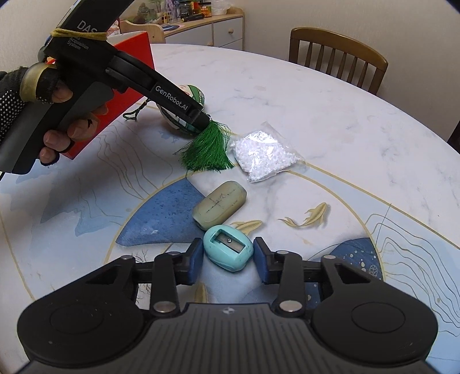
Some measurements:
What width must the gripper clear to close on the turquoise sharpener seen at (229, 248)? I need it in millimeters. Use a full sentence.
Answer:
Edge to edge, the turquoise sharpener seen at (229, 248) spans 37 mm.
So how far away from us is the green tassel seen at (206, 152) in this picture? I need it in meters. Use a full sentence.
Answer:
Looking through the camera, the green tassel seen at (206, 152) is about 0.221 m away.
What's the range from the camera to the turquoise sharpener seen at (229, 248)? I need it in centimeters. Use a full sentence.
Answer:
The turquoise sharpener seen at (229, 248) appears at a camera distance of 15.1 cm.
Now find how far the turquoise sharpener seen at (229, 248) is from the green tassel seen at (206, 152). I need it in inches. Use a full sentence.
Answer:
The turquoise sharpener seen at (229, 248) lies at a distance from the green tassel seen at (206, 152) of about 4.3 in.
